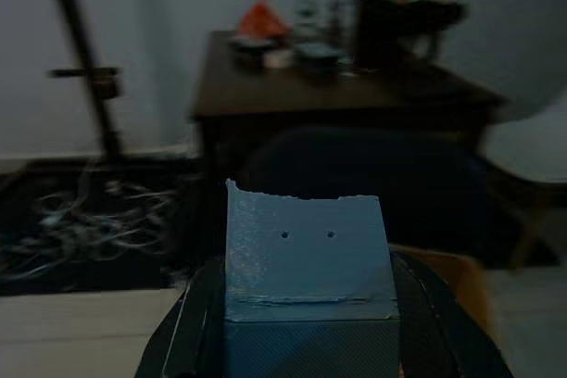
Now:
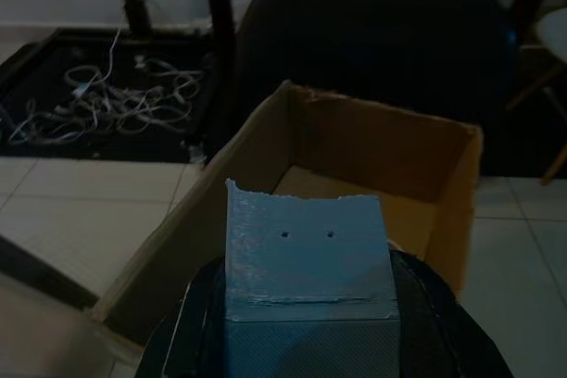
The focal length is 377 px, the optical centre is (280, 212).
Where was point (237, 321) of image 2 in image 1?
on the gripper
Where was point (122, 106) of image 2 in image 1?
[96, 232]
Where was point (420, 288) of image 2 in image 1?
on the gripper
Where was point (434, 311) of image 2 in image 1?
on the gripper
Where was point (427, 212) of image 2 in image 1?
hidden
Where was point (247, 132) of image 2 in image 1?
hidden
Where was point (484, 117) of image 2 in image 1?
[477, 248]
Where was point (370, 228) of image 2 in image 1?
on the gripper
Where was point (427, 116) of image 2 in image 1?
[427, 251]
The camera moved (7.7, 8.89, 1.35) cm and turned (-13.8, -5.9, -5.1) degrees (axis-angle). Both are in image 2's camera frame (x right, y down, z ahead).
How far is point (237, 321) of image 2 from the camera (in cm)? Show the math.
Match in image 1: it moves with the camera, so can't triangulate
Depth ≈ 8.1 cm
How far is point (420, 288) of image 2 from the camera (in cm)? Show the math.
Match in image 1: it moves with the camera, so can't triangulate
Depth ≈ 8.4 cm
